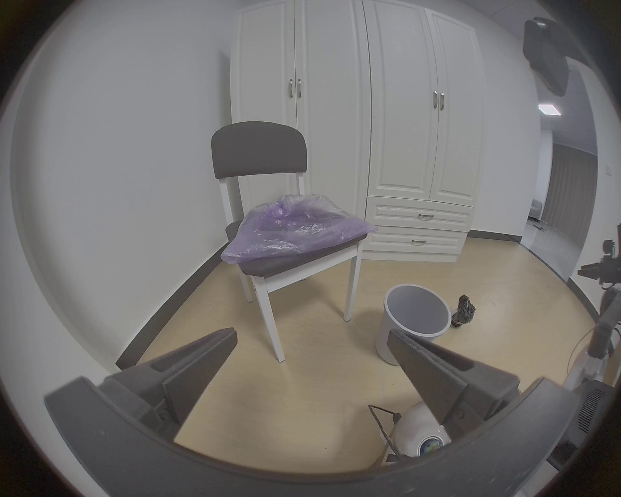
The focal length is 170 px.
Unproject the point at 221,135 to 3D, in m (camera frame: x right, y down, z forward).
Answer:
(-0.307, -0.394, 0.467)

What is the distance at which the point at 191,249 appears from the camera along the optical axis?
0.862 m

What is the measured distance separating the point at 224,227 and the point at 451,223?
162.5 cm

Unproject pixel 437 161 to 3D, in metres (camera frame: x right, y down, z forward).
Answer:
(0.741, -0.509, 0.757)

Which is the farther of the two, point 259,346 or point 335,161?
point 335,161

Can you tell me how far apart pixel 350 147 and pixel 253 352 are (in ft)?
3.548

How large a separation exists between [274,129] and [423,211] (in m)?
0.947

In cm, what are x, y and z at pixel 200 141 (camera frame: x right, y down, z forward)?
(-68.7, -67.1, 81.3)

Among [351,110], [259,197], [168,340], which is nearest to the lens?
[168,340]

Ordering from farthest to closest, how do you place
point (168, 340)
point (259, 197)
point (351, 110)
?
point (259, 197), point (351, 110), point (168, 340)

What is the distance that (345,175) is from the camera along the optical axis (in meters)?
0.888

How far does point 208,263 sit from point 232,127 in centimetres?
85.3

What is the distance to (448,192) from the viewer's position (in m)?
0.825

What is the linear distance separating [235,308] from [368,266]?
845 millimetres

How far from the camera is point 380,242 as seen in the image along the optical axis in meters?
1.058

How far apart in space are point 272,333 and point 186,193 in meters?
0.880

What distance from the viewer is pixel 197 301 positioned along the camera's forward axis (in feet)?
2.625

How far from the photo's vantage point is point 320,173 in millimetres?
903

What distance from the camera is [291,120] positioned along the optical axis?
2.526 ft

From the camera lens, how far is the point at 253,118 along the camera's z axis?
0.777m

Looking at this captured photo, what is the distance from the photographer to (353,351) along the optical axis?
573 mm

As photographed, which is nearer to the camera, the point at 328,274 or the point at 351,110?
the point at 351,110

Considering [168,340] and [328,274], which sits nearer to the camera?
[168,340]
